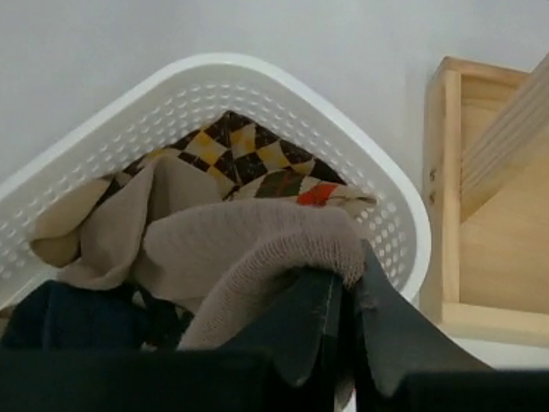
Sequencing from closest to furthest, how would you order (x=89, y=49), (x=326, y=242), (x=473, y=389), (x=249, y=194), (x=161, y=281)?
(x=473, y=389) < (x=326, y=242) < (x=161, y=281) < (x=249, y=194) < (x=89, y=49)

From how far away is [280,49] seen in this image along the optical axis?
0.542 m

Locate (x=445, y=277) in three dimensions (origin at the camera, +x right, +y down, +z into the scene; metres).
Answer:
(0.127, 0.053, 0.420)

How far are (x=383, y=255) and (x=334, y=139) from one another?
0.316 feet

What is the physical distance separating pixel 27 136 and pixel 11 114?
0.025 meters

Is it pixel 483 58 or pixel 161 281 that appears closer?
pixel 161 281

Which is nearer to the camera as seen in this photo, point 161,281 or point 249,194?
point 161,281

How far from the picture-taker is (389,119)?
0.525 meters

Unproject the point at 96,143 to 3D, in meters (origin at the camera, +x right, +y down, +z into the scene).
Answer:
(-0.121, -0.043, 0.410)

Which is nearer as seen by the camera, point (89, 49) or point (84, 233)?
point (84, 233)

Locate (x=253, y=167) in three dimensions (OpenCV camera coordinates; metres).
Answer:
(-0.016, -0.032, 0.477)

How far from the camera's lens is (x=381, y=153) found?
1.348ft

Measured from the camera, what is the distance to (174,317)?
398mm

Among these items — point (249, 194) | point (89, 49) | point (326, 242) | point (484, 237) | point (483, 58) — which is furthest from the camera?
point (483, 58)

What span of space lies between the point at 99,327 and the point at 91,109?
0.216 metres

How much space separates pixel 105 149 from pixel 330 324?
0.355m

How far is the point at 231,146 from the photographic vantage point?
0.470 m

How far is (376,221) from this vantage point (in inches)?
17.14

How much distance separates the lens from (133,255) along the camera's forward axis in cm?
36.9

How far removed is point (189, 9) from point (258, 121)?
0.514 ft

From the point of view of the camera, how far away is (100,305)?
366mm

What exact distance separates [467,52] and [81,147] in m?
0.383

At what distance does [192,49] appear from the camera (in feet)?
1.747
